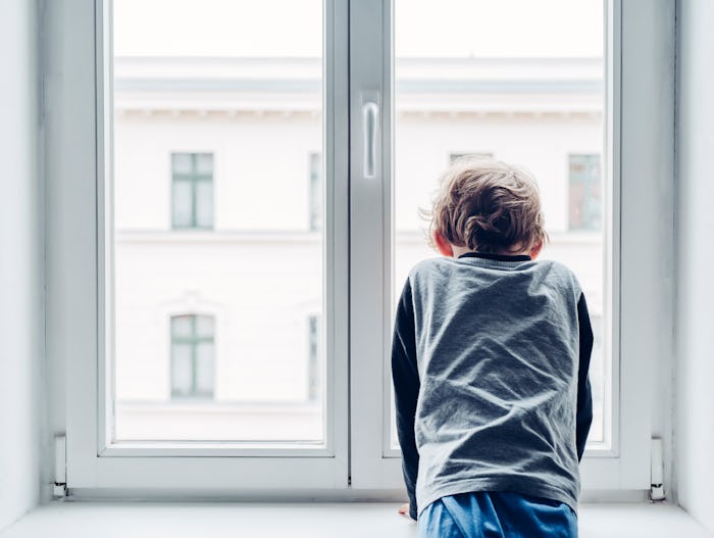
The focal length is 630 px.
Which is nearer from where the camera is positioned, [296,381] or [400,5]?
[400,5]

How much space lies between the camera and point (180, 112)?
1.66 m

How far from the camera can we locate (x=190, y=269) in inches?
69.5

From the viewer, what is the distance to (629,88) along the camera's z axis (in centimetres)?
102

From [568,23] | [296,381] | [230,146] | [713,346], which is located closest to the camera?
[713,346]

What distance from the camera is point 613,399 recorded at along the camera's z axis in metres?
1.04

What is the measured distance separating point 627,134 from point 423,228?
0.37 meters

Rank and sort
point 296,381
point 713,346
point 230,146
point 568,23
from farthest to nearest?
1. point 230,146
2. point 296,381
3. point 568,23
4. point 713,346

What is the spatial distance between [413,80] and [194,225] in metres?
1.31

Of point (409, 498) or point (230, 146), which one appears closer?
point (409, 498)

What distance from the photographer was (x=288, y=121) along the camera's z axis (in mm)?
1355

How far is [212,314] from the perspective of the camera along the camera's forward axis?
2771 mm

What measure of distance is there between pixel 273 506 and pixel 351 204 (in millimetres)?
515

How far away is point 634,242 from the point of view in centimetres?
103

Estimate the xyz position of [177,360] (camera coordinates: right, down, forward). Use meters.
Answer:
(-0.78, 0.40, 2.71)

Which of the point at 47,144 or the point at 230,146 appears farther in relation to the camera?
the point at 230,146

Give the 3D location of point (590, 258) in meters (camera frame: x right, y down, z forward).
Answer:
(0.41, -0.02, 1.11)

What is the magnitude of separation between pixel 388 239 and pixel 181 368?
1767 millimetres

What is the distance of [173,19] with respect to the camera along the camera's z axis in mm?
1133

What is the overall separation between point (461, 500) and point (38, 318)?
740 mm

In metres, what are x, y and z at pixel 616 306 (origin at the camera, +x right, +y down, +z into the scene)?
(0.43, 0.06, 1.03)

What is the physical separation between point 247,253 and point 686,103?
226cm

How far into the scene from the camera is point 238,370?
3.77 metres
